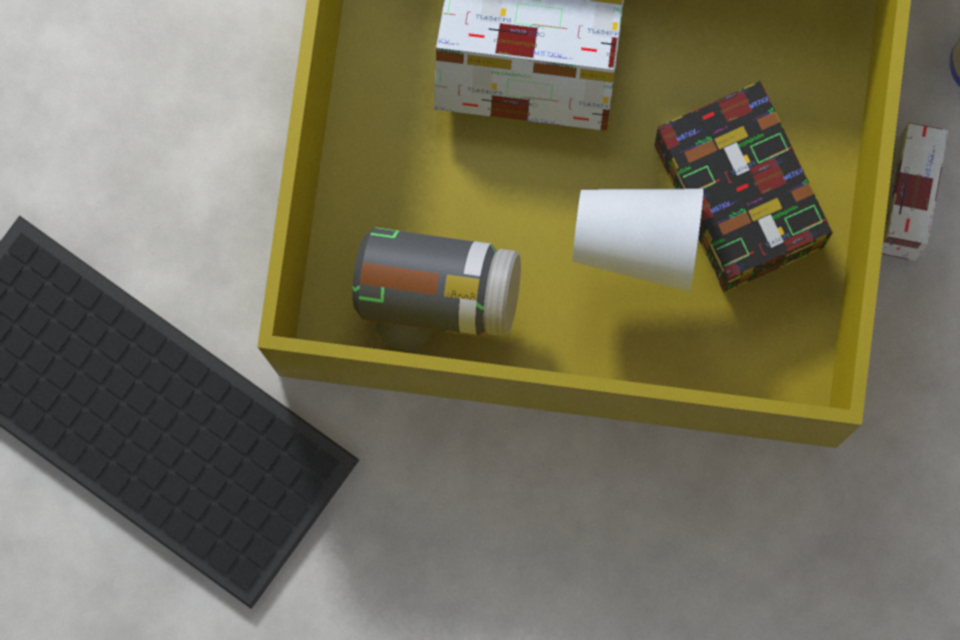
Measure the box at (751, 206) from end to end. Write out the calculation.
Real size ≈ 12.4 cm
Opposite edges: (704, 106), (780, 267)
Apparent size = √((780 - 704)² + (267 - 106)²) = 178 px
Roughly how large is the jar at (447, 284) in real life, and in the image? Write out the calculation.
Real size ≈ 11.5 cm
Opposite edges: (354, 271), (518, 294)
Apparent size = √((518 - 354)² + (294 - 271)²) = 166 px
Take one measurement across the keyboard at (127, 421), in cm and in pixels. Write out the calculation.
Real size ≈ 12.9 cm
Opposite edges: (82, 485), (189, 337)
Apparent size = √((189 - 82)² + (485 - 337)²) = 183 px
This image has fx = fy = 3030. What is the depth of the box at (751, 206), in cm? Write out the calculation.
Depth = focal length · real size / apparent size = 3030 · 12.4 / 178 = 211.1 cm
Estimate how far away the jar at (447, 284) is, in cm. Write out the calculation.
Depth = focal length · real size / apparent size = 3030 · 11.5 / 166 = 209.9 cm
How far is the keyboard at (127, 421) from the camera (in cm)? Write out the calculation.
Depth = focal length · real size / apparent size = 3030 · 12.9 / 183 = 213.6 cm
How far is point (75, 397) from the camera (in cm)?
215.0
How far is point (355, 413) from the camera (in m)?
2.16
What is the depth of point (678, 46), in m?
2.19
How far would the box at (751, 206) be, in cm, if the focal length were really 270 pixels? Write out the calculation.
Depth = focal length · real size / apparent size = 270 · 12.4 / 178 = 18.8 cm
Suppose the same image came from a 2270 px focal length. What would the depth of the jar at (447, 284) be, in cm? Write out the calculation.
Depth = focal length · real size / apparent size = 2270 · 11.5 / 166 = 157.3 cm
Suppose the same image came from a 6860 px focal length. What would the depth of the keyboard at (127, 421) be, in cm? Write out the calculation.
Depth = focal length · real size / apparent size = 6860 · 12.9 / 183 = 483.6 cm
